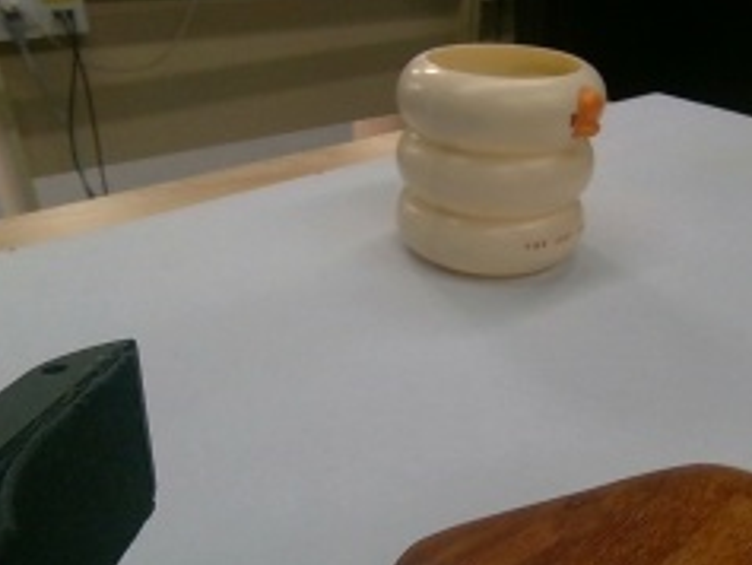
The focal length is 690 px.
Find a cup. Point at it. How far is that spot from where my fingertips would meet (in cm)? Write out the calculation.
Where the fingertips would meet: pixel (478, 391), depth ≈ 11.2 cm
Cup: pixel (496, 153), depth ≈ 32.1 cm
Forward = object depth − fingertip depth = 32.1 − 11.2 = 20.9 cm
Right of the fingertips ≈ 2.9 cm
Down from the fingertips ≈ -9.9 cm
Total distance = √(forward² + right² + down²) = √(20.9² + 2.9² + (-9.9)²) = 23.3 cm
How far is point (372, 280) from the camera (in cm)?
35.5
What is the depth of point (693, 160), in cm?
51.9
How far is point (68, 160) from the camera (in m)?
1.443
